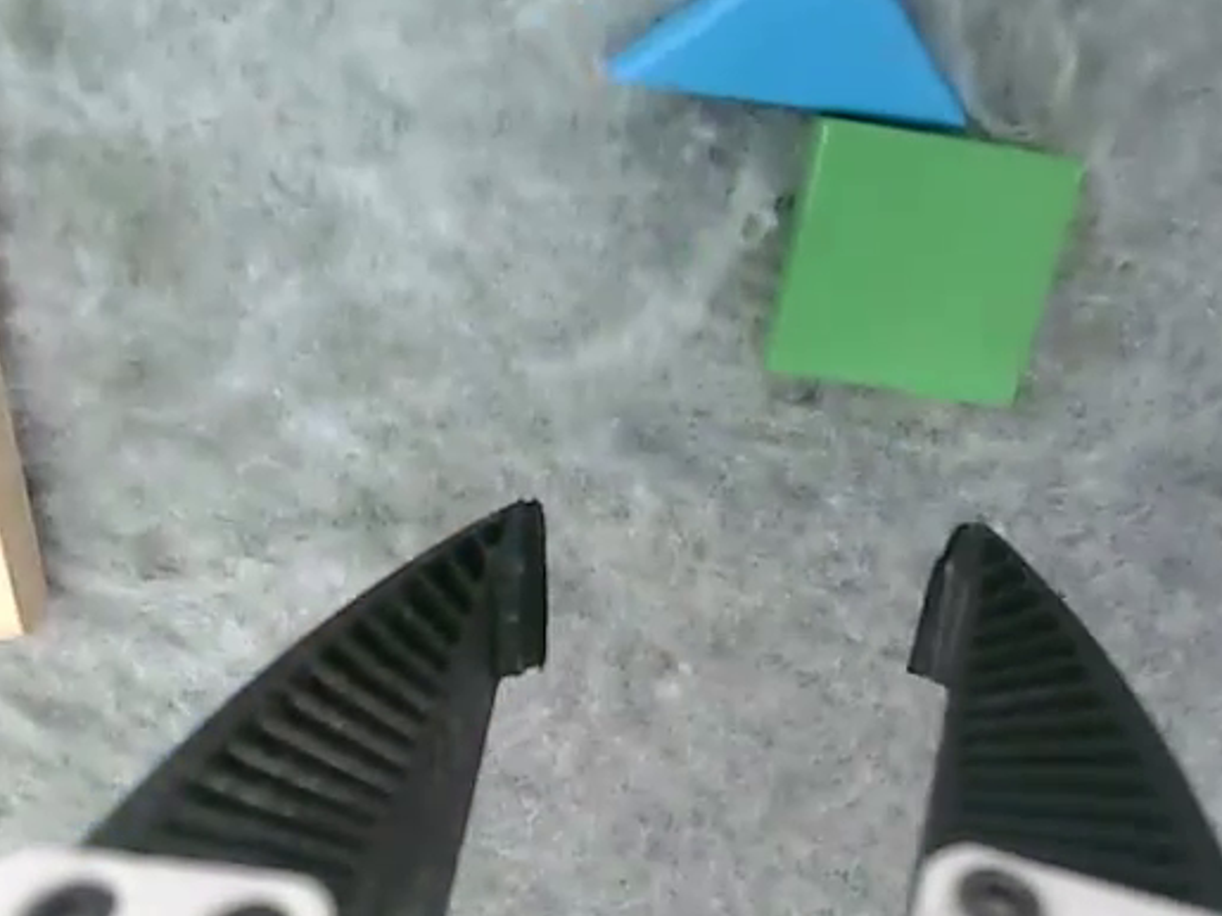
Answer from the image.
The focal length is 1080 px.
Determine the physical width of the green square.
=> 36 mm
The blue triangle is how far from the camera?
=> 140 mm
